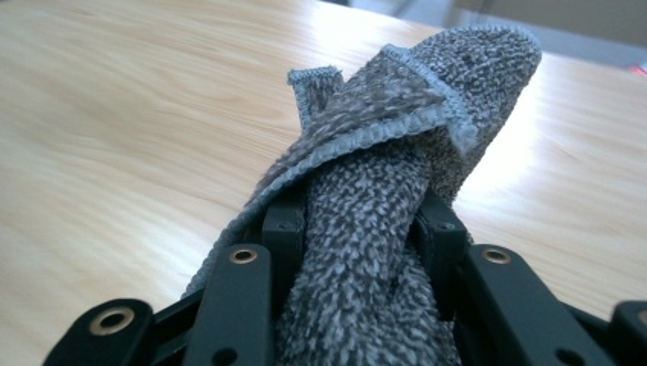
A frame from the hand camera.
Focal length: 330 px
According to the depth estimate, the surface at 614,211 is 0.211m from the camera.
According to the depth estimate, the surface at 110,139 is 0.238m from the camera.
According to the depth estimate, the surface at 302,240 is 0.077m from the camera.
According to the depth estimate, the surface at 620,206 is 0.214m from the camera.
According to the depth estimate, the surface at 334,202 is 0.076m from the camera.
